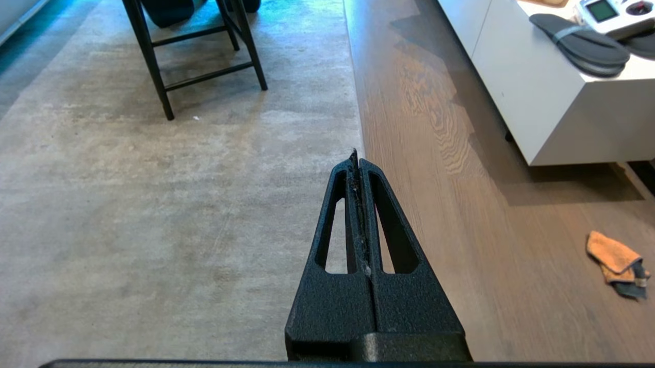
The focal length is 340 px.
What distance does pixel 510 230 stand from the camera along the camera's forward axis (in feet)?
3.249

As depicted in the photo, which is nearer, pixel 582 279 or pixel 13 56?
pixel 582 279

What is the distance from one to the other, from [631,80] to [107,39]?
213.6 cm

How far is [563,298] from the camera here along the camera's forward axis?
0.861 meters

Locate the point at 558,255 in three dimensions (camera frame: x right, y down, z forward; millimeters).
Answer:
(654, 204, 937)

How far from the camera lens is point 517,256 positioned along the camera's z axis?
0.938 meters

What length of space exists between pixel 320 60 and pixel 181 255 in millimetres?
1063

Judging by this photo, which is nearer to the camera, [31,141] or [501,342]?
[501,342]

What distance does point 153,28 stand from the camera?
5.689ft

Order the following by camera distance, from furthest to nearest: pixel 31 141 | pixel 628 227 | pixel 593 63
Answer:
pixel 31 141
pixel 628 227
pixel 593 63

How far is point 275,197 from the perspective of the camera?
1.078 metres

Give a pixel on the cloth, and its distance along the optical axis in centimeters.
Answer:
[613,261], 89.7 centimeters

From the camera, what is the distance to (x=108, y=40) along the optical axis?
170.6 cm

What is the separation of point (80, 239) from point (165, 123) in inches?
20.71

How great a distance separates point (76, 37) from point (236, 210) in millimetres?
1491

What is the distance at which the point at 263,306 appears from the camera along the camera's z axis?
2.836 ft

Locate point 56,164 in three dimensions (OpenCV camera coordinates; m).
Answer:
(-0.973, -0.072, 1.188)

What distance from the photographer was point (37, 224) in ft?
3.380
